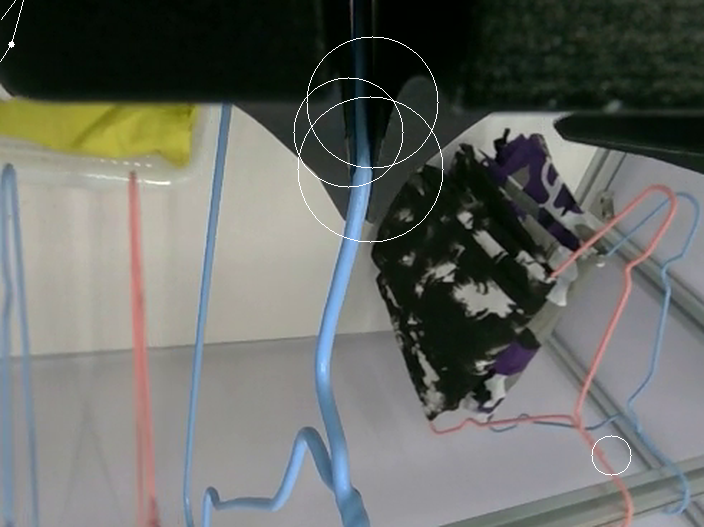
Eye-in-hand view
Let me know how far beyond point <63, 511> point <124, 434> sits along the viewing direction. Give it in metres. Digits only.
0.098

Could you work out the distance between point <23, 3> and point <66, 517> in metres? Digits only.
0.745

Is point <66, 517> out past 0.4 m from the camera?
Yes.

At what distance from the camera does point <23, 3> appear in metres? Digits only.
0.031

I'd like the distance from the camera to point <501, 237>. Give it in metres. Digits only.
0.598

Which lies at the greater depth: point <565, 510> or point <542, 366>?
point <542, 366>

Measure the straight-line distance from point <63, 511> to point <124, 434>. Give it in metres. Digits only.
0.120

